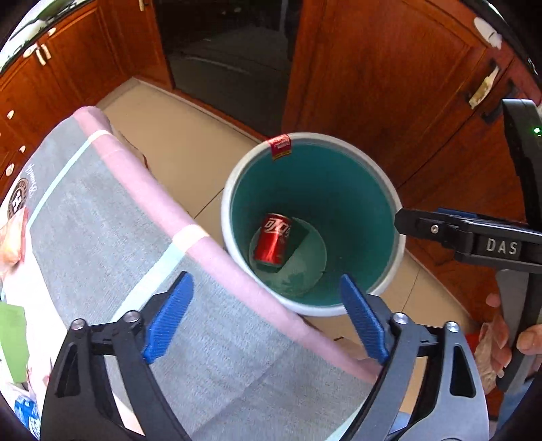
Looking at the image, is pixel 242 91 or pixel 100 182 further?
pixel 242 91

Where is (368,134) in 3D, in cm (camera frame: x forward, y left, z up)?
(40.7, -23.6, 19.7)

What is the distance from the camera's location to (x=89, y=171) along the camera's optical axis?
170 millimetres

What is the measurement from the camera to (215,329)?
0.131 metres

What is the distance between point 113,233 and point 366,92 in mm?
467

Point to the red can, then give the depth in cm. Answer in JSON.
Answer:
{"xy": [273, 243], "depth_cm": 38.0}

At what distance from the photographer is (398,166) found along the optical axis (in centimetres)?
40.7

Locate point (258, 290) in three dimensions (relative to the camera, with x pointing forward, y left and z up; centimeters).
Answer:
(14.8, 0.5, -5.2)

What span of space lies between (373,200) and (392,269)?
11.6 centimetres

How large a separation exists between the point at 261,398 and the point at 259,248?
11.10 inches

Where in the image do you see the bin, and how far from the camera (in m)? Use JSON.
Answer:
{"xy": [395, 200], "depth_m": 0.242}

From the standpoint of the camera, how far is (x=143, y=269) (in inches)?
5.61

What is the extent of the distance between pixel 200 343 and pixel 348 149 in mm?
288

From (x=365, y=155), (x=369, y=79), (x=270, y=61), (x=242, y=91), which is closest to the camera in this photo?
(x=365, y=155)

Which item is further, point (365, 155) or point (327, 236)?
point (327, 236)

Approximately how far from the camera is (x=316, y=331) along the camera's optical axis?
143 millimetres

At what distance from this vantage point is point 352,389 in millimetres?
116

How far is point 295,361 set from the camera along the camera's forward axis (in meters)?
0.125

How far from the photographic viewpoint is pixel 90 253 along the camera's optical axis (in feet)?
0.465
